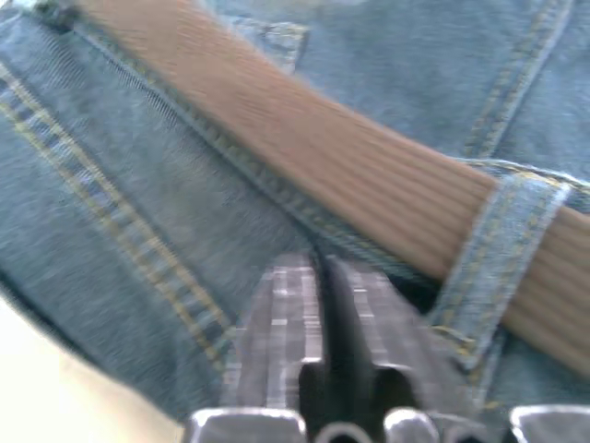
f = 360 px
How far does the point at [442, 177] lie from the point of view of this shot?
Approximately 0.095 m.
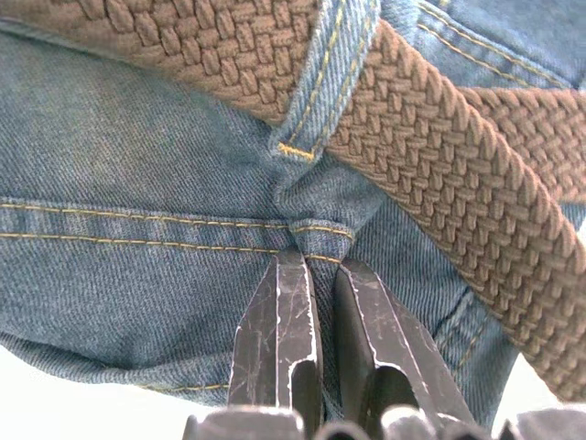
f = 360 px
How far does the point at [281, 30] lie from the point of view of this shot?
Approximately 0.076 m.
